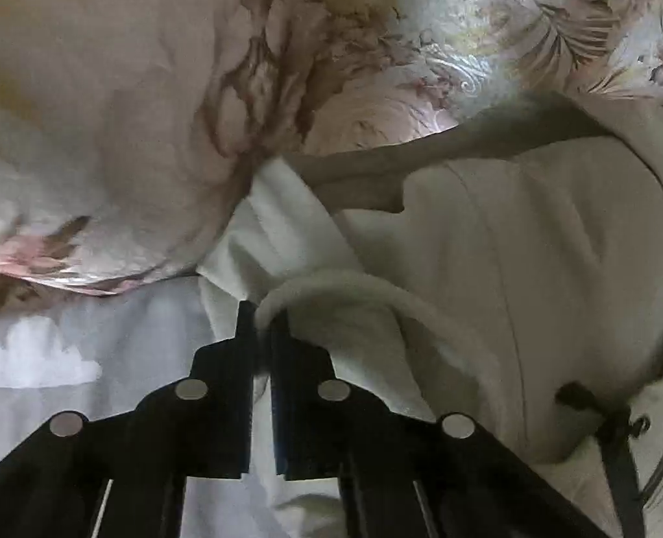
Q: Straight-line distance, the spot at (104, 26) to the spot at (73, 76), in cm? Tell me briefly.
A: 1.2 centimetres
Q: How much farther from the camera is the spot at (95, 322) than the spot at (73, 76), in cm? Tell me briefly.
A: 7.7 centimetres.
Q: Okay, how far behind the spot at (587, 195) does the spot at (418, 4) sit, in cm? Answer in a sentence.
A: The gap is 6.0 centimetres.
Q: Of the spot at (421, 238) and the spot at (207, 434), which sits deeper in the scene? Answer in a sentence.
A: The spot at (421, 238) is further.
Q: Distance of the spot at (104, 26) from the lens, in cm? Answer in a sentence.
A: Its depth is about 5.9 centimetres.
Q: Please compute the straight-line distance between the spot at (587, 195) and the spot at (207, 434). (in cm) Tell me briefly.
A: Around 14.3 centimetres.
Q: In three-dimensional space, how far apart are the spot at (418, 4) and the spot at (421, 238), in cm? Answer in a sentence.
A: They're about 15.0 centimetres apart.
